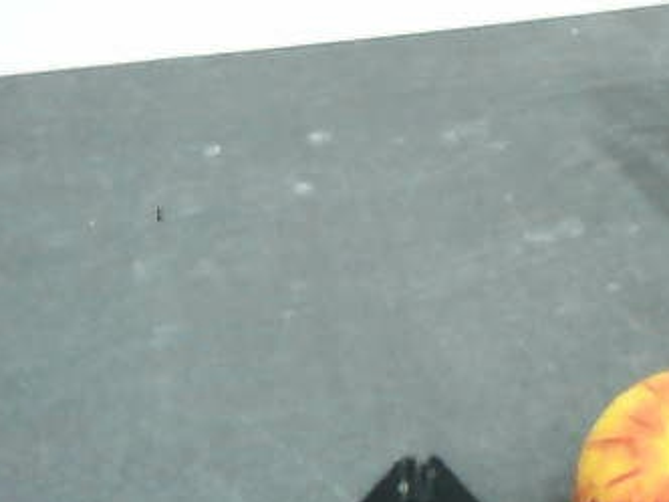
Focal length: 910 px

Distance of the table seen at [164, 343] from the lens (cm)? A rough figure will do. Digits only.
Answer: 38
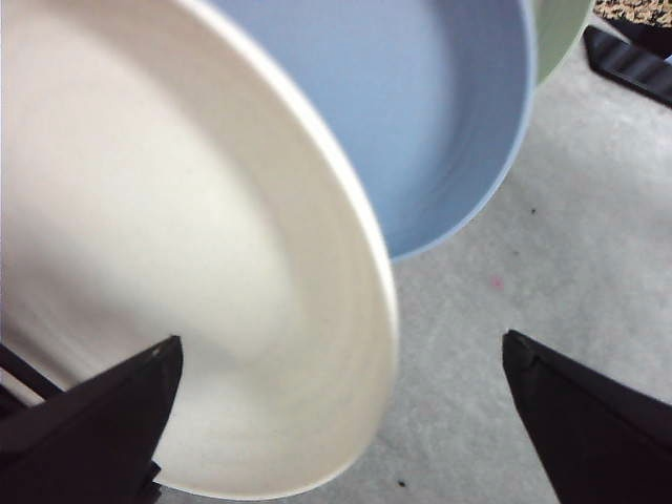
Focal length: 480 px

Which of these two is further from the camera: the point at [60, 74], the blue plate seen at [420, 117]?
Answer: blue plate seen at [420, 117]
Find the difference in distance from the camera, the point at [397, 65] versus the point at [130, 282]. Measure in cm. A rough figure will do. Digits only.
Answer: 5
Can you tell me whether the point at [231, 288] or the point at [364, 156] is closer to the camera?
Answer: point at [231, 288]
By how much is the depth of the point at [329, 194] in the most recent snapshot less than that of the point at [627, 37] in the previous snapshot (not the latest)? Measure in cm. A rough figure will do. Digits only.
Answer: 56
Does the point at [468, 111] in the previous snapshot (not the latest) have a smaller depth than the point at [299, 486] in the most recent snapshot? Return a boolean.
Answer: false
